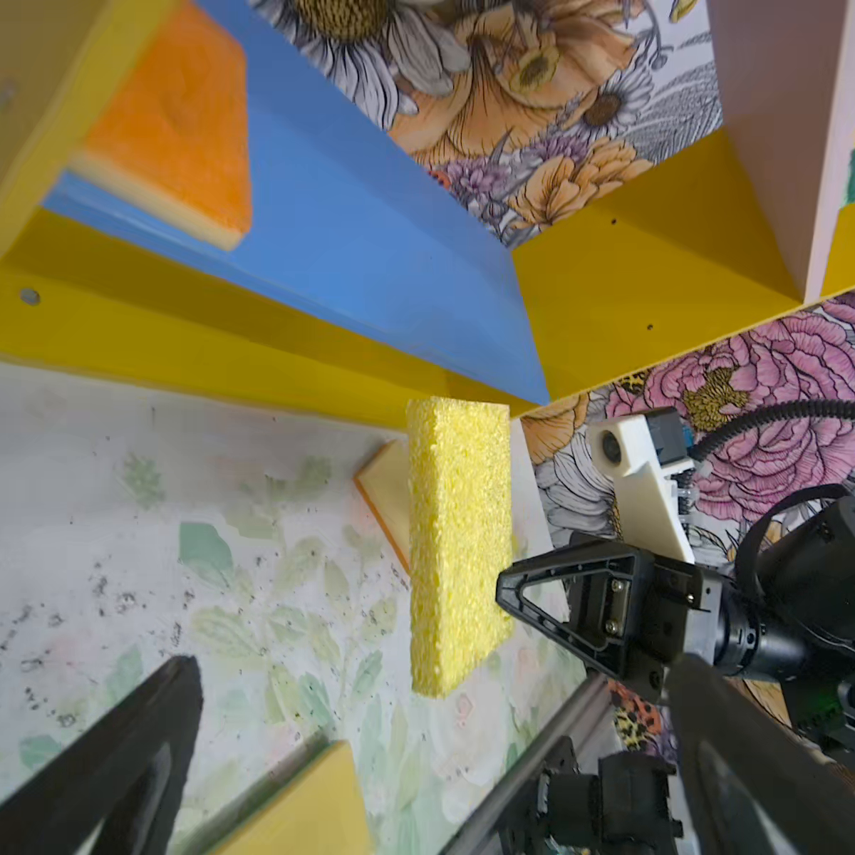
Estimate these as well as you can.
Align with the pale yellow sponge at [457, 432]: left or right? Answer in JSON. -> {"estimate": "right"}
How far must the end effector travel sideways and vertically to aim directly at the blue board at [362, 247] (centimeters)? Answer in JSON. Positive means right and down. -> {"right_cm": -4.8, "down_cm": -3.4}
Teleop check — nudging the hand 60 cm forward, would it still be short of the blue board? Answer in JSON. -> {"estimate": false}
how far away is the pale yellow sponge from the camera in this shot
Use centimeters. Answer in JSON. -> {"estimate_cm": 22.8}
